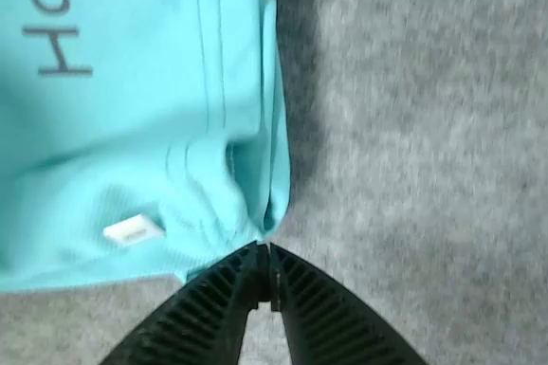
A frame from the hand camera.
The physical width of the white tag comes out to 1.0 cm.
Measured end to end, the white tag is approximately 2.0 cm.
Taking depth into account, the teal shirt at (142, 116) and the white tag at (132, 229) are 4.4 cm apart.
